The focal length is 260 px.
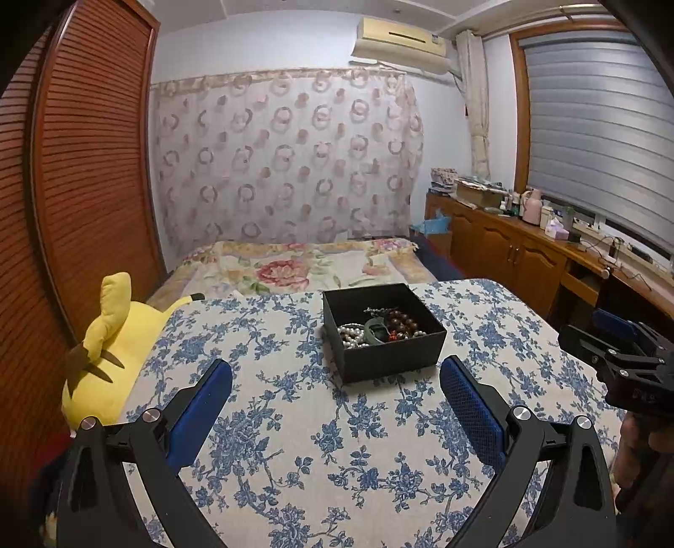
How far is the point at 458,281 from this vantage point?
52.1 cm

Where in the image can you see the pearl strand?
(351,334)

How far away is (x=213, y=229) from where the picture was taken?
1.998m

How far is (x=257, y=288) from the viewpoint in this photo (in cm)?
106.0

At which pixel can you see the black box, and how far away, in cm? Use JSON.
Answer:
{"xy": [394, 358], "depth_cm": 28.5}

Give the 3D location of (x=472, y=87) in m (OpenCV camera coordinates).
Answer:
(1.187, -1.741, 1.515)

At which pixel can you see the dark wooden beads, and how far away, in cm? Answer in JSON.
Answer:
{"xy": [400, 322], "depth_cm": 35.8}

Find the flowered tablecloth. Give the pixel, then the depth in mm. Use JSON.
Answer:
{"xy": [294, 442], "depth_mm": 219}

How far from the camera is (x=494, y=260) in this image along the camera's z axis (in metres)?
1.495

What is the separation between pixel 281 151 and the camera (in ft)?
6.054

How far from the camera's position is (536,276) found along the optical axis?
114.9cm

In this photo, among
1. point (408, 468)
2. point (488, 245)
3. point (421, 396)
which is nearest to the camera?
point (408, 468)

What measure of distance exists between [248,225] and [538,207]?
87.57 inches

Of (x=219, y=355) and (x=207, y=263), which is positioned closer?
(x=219, y=355)

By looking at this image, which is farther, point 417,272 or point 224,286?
point 417,272

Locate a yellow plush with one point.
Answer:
[110, 337]

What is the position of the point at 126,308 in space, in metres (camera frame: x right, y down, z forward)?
(-0.505, 0.052, 0.469)

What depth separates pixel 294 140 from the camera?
5.980ft

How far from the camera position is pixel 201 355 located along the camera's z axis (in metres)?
0.319

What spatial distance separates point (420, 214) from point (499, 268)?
3.586 ft

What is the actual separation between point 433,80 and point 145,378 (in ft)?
9.040

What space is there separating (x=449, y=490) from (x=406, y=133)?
2384 mm
